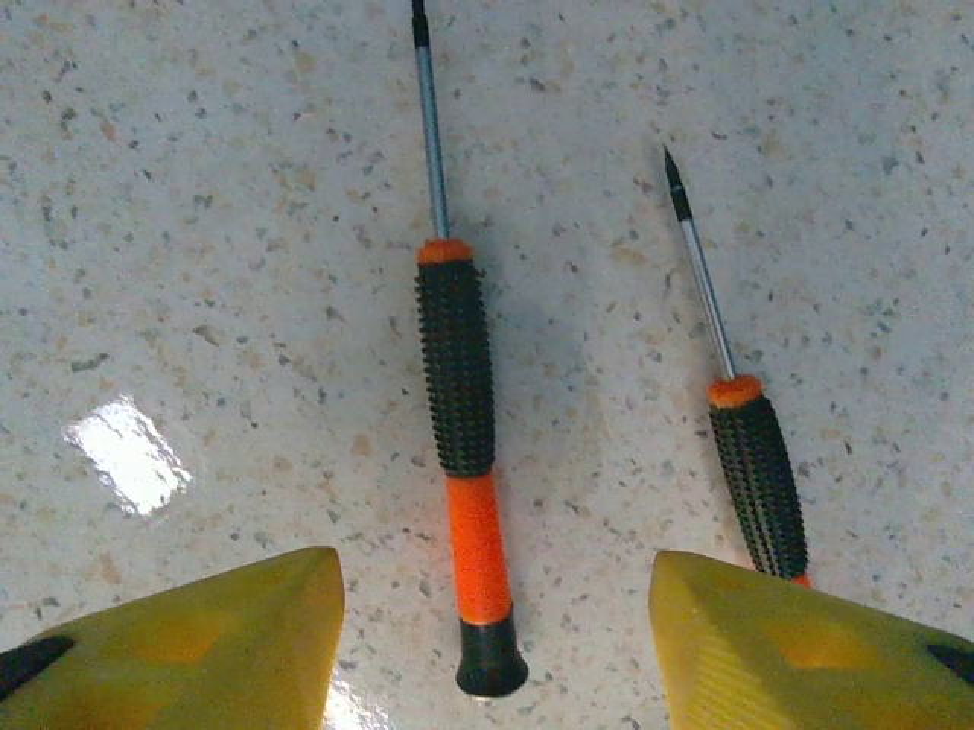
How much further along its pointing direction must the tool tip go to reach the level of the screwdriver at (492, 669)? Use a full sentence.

The screwdriver at (492, 669) lies ahead of the gripper tips, along the gripper axis, by 0.014 m.

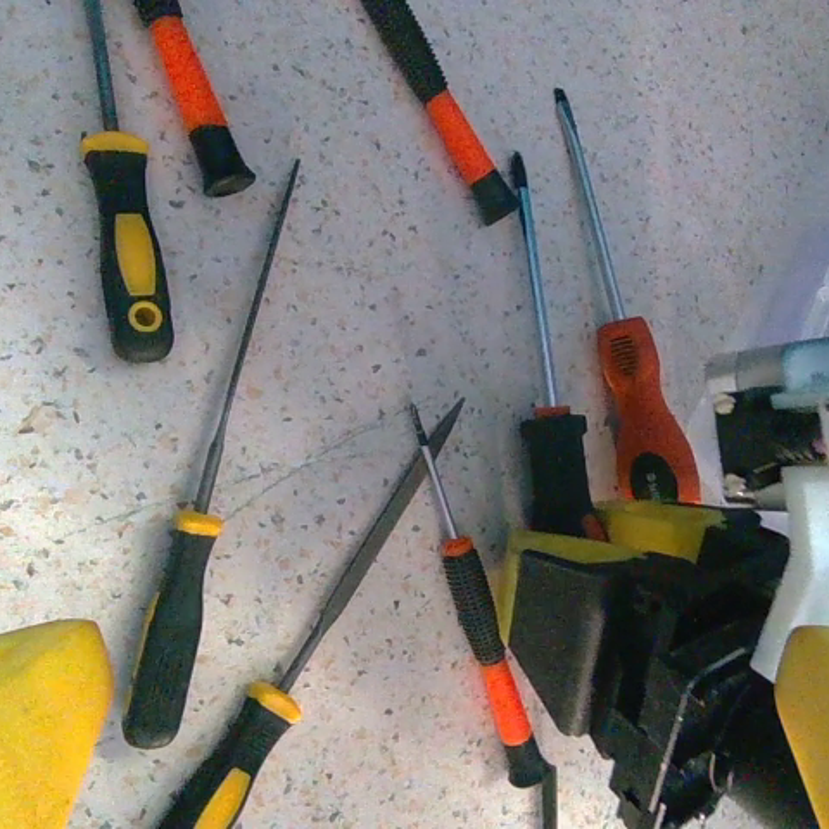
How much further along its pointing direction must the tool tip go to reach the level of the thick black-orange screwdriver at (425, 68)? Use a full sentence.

The thick black-orange screwdriver at (425, 68) lies ahead of the gripper tips, along the gripper axis, by 0.193 m.

